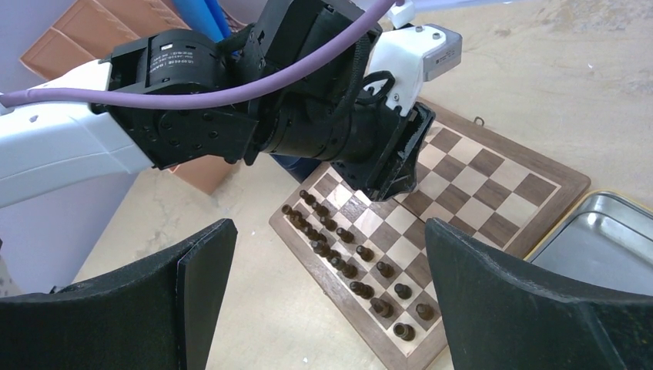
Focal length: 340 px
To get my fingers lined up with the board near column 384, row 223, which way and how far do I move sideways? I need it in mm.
Right by 66 mm
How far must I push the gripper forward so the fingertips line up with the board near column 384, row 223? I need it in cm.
14.8 cm
